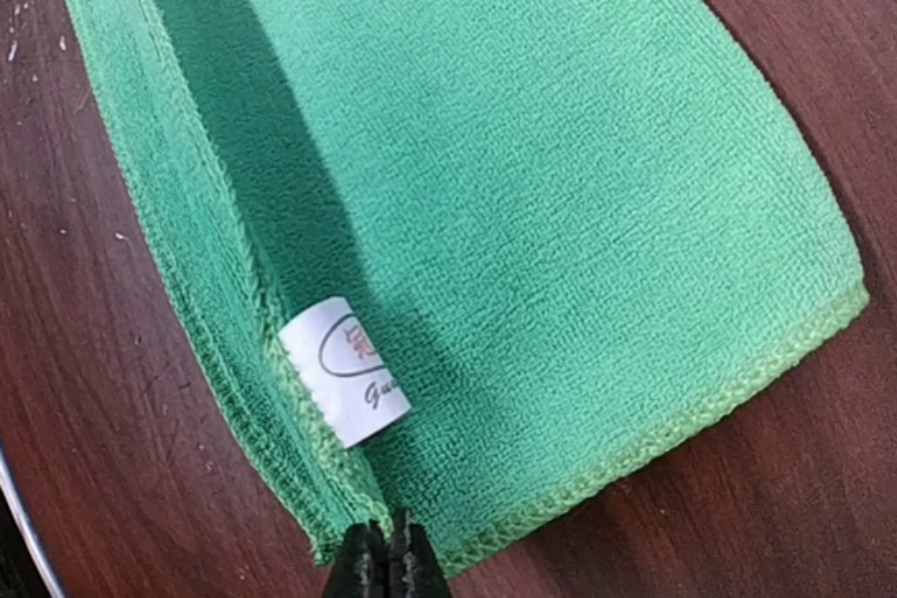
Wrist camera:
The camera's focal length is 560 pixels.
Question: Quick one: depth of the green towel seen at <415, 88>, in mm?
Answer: 125 mm

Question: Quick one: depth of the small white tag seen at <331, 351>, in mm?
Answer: 103 mm

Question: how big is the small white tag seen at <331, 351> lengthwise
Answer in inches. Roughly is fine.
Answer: 1 in

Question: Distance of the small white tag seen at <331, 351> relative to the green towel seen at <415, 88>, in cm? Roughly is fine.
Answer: 6 cm

